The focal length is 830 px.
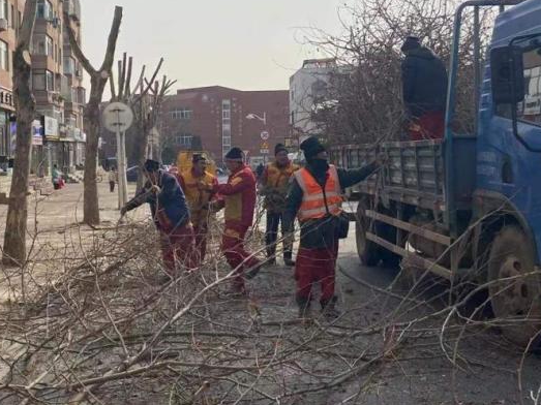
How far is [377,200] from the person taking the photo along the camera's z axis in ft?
34.7

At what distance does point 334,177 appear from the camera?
25.7 ft

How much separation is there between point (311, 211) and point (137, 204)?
92.3 inches

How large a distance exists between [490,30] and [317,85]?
168 inches

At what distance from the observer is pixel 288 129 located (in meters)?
15.0

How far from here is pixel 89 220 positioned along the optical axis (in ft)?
53.8

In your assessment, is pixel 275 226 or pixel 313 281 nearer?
pixel 313 281

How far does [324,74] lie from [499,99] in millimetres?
6296

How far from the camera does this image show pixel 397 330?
19.0 ft

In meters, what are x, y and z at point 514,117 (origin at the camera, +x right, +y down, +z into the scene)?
(1.92, -0.68, 6.64)

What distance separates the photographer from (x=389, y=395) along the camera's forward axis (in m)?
5.76

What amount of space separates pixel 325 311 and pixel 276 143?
22.7ft

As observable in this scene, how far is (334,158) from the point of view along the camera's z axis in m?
12.3

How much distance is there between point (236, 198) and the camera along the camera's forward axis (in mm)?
9212

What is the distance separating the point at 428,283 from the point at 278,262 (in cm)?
167

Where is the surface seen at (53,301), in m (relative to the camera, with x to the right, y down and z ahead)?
(-1.52, 0.69, 5.77)

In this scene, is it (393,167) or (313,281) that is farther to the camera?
(393,167)

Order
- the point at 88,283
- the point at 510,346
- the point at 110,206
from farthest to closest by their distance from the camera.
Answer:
1. the point at 110,206
2. the point at 510,346
3. the point at 88,283

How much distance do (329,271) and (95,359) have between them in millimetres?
3067

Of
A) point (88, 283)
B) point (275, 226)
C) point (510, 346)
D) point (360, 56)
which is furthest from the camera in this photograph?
point (360, 56)

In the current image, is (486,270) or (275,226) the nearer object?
(486,270)

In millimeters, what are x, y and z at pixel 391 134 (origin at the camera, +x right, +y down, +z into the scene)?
(1488, -840, 10314)

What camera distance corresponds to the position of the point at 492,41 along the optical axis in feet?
24.9
